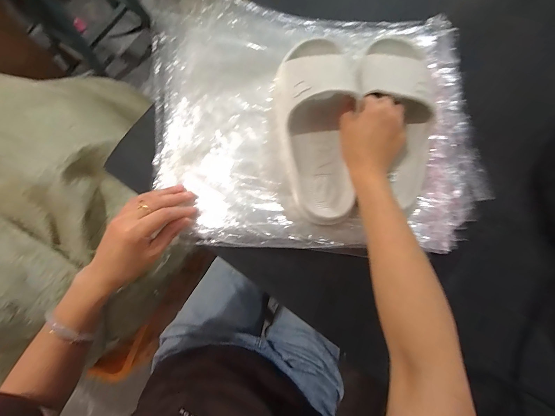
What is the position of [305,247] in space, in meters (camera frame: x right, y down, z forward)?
(0.036, 0.051, 0.359)

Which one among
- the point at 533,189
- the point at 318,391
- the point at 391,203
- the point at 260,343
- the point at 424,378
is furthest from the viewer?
the point at 260,343

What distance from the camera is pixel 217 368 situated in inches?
16.75

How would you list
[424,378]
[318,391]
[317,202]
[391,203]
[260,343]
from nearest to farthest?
[424,378]
[391,203]
[317,202]
[318,391]
[260,343]

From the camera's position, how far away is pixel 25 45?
120.9cm

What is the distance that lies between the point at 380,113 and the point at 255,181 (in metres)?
0.18

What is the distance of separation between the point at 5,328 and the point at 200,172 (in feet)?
1.31

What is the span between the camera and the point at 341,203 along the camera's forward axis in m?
0.36

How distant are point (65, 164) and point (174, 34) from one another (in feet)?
1.07

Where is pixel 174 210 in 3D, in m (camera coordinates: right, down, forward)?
(-0.122, 0.003, 0.324)

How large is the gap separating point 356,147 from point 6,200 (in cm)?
64.0

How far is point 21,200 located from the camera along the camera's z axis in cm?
51.2

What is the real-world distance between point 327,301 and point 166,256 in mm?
393

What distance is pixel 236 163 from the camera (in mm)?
380

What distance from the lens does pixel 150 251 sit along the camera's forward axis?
1.052 ft

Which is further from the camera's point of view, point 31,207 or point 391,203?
point 31,207

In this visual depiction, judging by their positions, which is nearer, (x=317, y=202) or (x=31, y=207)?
(x=317, y=202)

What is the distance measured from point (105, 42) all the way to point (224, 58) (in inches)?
54.87

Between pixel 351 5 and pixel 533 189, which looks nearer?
pixel 533 189

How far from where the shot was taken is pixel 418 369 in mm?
234

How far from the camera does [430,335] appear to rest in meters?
0.24

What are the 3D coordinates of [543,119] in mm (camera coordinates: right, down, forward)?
(397, -133, 413)

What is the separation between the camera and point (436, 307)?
0.25m
